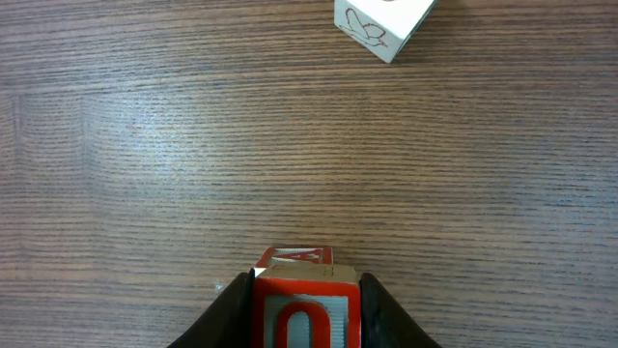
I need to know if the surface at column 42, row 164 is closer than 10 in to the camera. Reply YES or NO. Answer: YES
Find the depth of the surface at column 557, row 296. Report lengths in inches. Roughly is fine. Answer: 5 in
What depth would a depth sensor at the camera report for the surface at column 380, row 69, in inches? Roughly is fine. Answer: 6 in
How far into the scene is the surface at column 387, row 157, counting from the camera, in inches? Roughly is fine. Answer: 6 in
